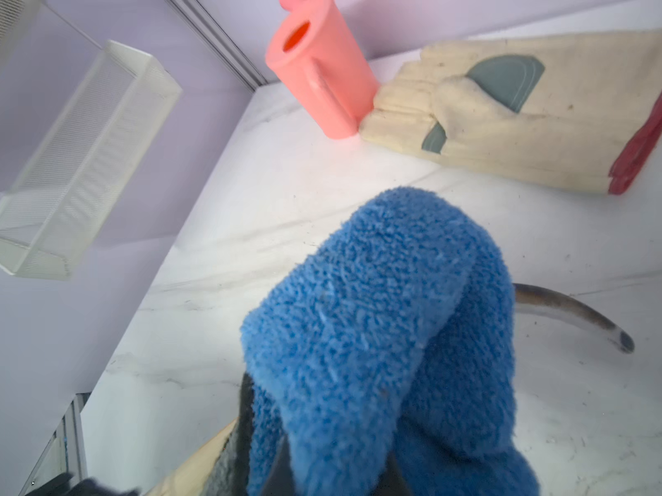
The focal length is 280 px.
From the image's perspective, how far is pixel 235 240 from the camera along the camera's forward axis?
437 mm

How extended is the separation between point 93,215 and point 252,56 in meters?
0.422

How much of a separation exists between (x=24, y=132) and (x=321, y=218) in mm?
480

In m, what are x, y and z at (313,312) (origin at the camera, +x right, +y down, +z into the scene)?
(-0.004, 0.015, 0.069)

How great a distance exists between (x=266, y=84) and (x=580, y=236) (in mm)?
653

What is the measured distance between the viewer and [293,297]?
0.075 m

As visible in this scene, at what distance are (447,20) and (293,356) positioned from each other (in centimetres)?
42.0

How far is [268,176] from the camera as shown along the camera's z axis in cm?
45.1

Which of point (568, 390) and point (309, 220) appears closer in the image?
point (568, 390)

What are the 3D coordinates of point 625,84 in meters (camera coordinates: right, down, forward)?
(0.211, -0.110, 0.197)

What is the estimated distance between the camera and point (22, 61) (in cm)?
39.7

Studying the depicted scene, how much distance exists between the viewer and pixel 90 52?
0.445 m

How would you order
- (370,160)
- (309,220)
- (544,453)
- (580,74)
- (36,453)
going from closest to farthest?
(544,453) < (580,74) < (370,160) < (309,220) < (36,453)

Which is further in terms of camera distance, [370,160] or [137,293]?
[137,293]

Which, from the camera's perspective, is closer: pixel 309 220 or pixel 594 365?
pixel 594 365

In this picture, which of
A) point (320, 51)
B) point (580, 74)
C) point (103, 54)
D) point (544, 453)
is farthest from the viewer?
point (103, 54)

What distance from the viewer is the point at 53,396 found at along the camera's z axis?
0.540m

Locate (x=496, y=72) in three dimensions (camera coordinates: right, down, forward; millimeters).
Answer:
(156, -155, 259)

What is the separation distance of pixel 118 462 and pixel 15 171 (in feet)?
1.423

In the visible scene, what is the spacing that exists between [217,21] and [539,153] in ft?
2.020

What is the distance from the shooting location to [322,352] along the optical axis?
2.49 inches

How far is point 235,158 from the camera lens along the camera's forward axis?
54.8 centimetres

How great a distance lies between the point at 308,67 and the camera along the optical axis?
0.277m
